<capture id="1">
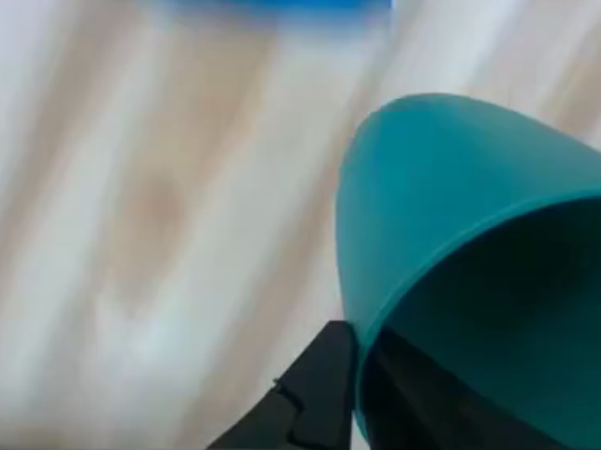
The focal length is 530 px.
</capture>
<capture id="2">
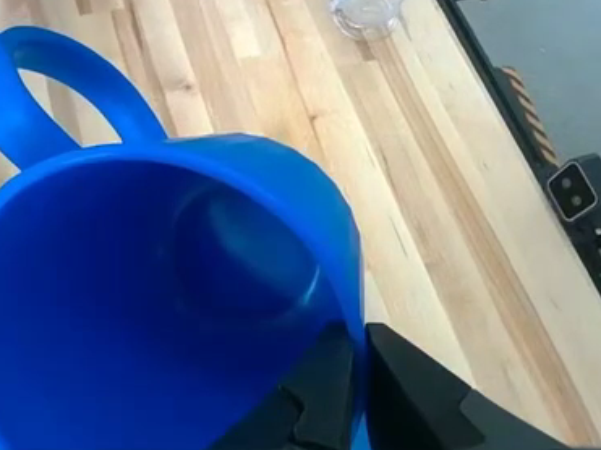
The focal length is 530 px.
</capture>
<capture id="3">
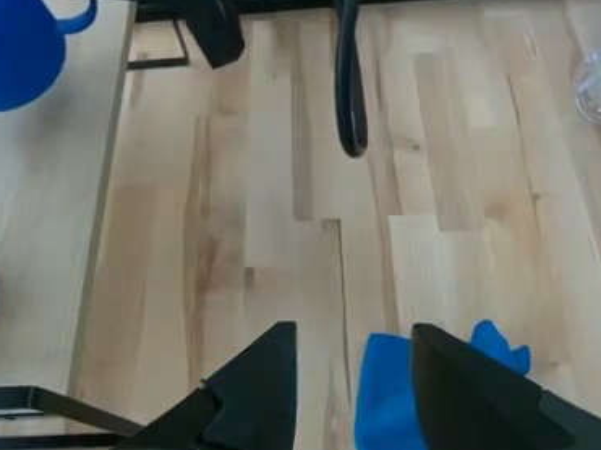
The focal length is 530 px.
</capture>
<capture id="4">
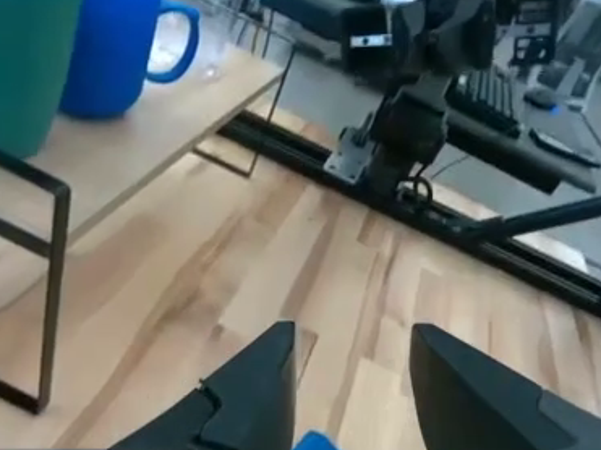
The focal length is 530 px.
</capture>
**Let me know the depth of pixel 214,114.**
43.4 centimeters

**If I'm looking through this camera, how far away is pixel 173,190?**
59.6 centimeters

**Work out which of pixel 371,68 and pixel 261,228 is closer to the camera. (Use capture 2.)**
Pixel 261,228

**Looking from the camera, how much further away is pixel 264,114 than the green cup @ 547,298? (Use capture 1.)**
11.5 centimeters

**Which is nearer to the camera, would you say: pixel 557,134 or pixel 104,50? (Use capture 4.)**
Pixel 104,50

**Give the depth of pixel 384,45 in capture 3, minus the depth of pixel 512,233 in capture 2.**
11.1 centimeters

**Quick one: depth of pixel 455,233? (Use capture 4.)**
71.2 centimeters

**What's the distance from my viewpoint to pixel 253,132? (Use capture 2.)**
48.6 centimeters

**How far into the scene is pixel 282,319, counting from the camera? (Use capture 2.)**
18.1 centimeters

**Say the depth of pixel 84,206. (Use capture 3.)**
33.1 centimeters

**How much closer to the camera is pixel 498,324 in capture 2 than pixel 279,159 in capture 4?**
30.0 centimeters

